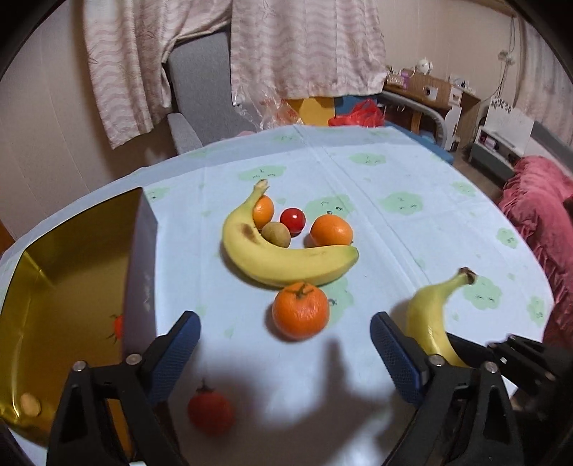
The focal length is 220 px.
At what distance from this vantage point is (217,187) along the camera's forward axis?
29.0 centimetres

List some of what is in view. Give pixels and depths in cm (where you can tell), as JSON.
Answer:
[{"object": "brownish round fruit", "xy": [276, 235], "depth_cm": 19.6}, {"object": "gold tin", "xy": [72, 258]}, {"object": "bigger orange", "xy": [331, 231], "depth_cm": 18.8}, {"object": "mandarin", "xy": [301, 310], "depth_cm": 13.8}, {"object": "red tomato", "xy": [293, 220], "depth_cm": 21.2}, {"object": "small pale fruit", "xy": [29, 403]}]

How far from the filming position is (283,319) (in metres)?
0.14

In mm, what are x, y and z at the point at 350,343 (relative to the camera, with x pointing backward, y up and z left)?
(-148, -69, -49)

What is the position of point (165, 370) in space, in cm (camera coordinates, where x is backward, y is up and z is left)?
(-7.0, -4.8, 4.8)

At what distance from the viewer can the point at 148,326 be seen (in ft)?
0.47

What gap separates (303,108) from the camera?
909 mm

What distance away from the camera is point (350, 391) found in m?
0.12

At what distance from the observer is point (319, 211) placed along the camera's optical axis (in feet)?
0.81

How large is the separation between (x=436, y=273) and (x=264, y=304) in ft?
0.56

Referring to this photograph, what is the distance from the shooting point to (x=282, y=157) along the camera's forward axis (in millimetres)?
338

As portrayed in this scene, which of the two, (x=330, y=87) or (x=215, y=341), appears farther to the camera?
(x=330, y=87)

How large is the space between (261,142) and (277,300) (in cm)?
34.1

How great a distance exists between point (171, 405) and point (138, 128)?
1.07 m

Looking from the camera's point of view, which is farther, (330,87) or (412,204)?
(330,87)

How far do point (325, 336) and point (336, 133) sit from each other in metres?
0.41

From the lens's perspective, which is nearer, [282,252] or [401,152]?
[282,252]

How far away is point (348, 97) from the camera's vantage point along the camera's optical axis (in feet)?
3.14
